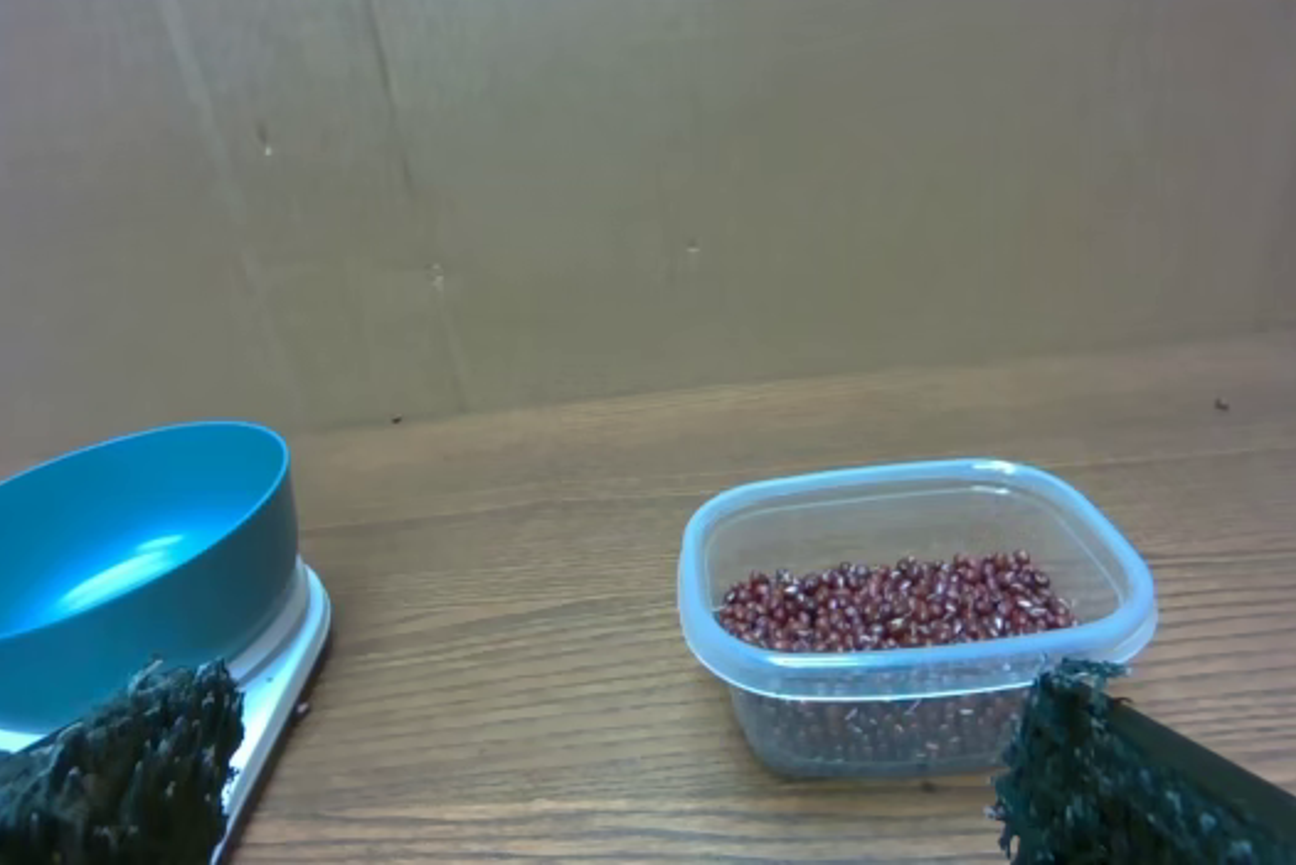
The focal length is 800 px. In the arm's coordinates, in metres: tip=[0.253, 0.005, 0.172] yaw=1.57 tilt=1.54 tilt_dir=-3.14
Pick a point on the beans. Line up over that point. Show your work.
Beans: pixel (900, 602)
Where the gripper would land: below the picture
Error right in the picture ~ 0.086 m
Error up in the picture ~ 0.180 m
Picture right, in the arm's axes = (cos(yaw), sin(yaw)) = (cos(1.57), sin(1.57)) = (0.001, 1.000)
Picture up, in the arm's axes = (-sin(yaw), cos(yaw)) = (-1.000, 0.001)
Move = error right * picture right + error up * picture up = 0.086 * (0.001, 1.000) + 0.180 * (-1.000, 0.001) = (-0.180, 0.086) m
Target = tip + move = (0.253, 0.005) + (-0.180, 0.086) = (0.073, 0.091) m
Length of the move = sqrt((-0.180)**2 + 0.086**2) = 0.199 m
Lined up already (within 0.02 m)? 0.199 >= 0.02, so no
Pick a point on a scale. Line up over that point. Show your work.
Scale: pixel (277, 656)
Where the gripper would land: below the picture
Error right in the picture ~ -0.187 m
Error up in the picture ~ 0.208 m
Picture right, in the arm's axes = (cos(yaw), sin(yaw)) = (cos(1.57), sin(1.57)) = (0.001, 1.000)
Picture up, in the arm's axes = (-sin(yaw), cos(yaw)) = (-1.000, 0.001)
Move = error right * picture right + error up * picture up = -0.187 * (0.001, 1.000) + 0.208 * (-1.000, 0.001) = (-0.208, -0.187) m
Target = tip + move = (0.253, 0.005) + (-0.208, -0.187) = (0.045, -0.182) m
Length of the move = sqrt((-0.208)**2 + (-0.187)**2) = 0.280 m
Lined up already (within 0.02 m)? 0.280 >= 0.02, so no
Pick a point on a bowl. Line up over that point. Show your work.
Bowl: pixel (87, 570)
Where the gripper would land: below the picture
Error right in the picture ~ -0.298 m
Error up in the picture ~ 0.255 m
Picture right, in the arm's axes = (cos(yaw), sin(yaw)) = (cos(1.57), sin(1.57)) = (0.001, 1.000)
Picture up, in the arm's axes = (-sin(yaw), cos(yaw)) = (-1.000, 0.001)
Move = error right * picture right + error up * picture up = -0.298 * (0.001, 1.000) + 0.255 * (-1.000, 0.001) = (-0.255, -0.298) m
Target = tip + move = (0.253, 0.005) + (-0.255, -0.298) = (-0.002, -0.293) m
Length of the move = sqrt((-0.255)**2 + (-0.298)**2) = 0.392 m
Lined up already (within 0.02 m)? 0.392 >= 0.02, so no
